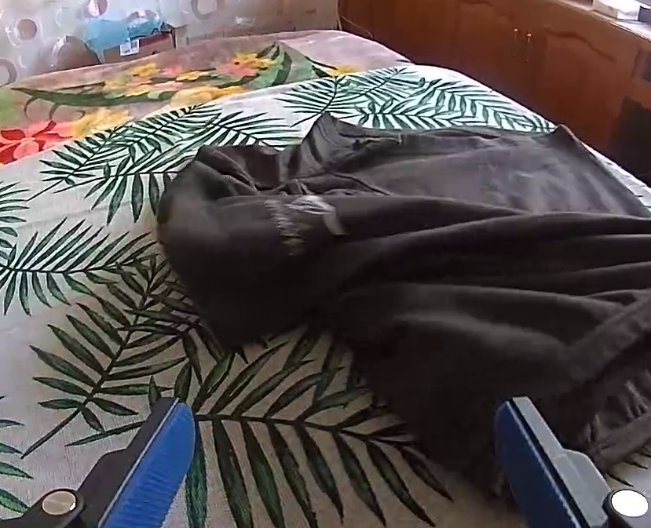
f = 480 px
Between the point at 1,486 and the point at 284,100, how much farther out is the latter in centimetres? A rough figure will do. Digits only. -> 25
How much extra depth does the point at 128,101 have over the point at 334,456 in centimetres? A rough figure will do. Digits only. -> 87
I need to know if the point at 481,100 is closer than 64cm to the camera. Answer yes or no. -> yes
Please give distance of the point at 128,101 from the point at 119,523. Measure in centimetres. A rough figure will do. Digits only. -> 114
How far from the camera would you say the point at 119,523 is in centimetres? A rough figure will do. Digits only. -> 7
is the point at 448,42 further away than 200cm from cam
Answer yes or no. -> no
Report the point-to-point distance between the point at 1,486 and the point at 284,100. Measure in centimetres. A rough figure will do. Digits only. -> 35
